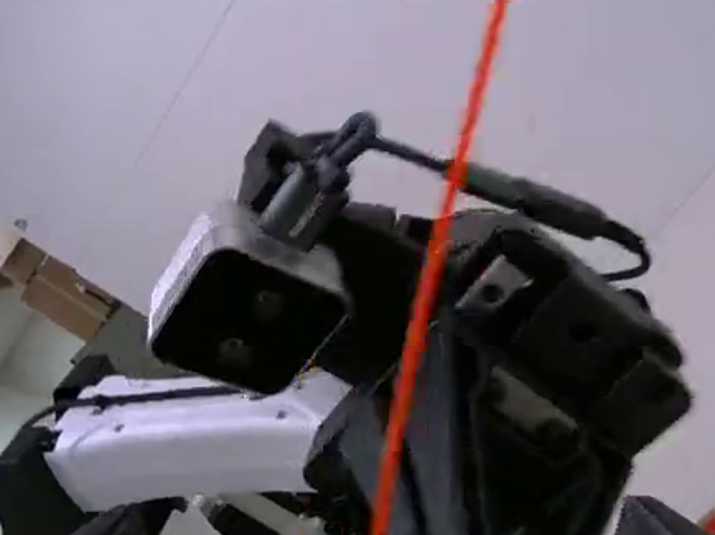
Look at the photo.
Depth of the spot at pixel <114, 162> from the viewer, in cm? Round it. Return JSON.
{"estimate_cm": 84}

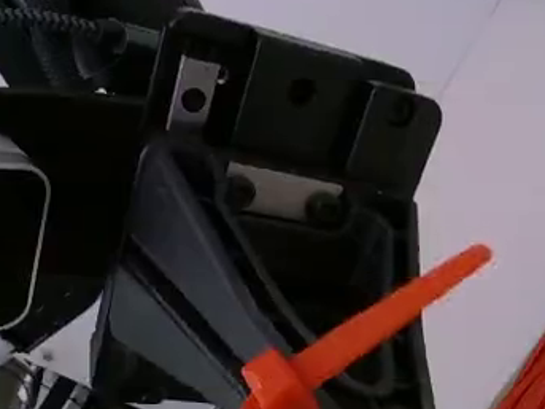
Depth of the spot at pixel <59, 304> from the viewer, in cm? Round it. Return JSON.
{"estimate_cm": 24}

